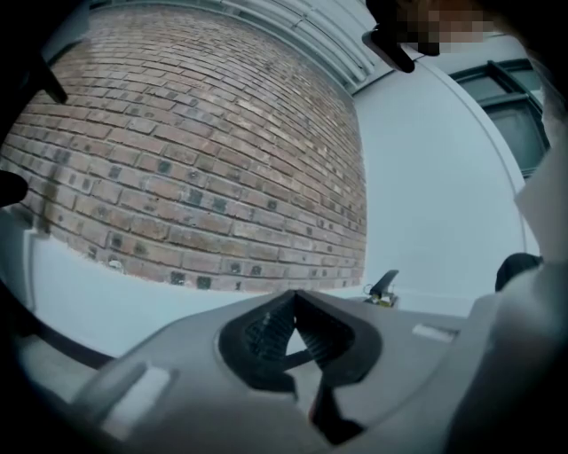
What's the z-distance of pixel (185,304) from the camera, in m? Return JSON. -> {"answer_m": 0.282}
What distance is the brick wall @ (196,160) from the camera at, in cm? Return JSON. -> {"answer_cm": 34.2}
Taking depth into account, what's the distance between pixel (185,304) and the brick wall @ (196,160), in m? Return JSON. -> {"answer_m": 0.424}
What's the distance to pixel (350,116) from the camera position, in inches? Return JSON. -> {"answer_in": 40.6}
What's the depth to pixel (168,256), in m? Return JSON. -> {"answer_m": 0.285}
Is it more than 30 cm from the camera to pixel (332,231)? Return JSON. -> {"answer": true}
